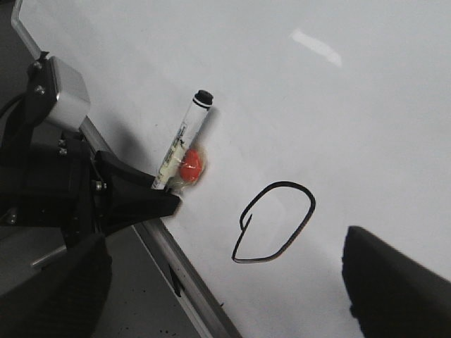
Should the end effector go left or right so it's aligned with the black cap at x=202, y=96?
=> left
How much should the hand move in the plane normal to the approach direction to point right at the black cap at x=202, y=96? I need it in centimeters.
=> left: 1.8 and up: 2.4
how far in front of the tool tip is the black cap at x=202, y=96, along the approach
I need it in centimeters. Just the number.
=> 17.0
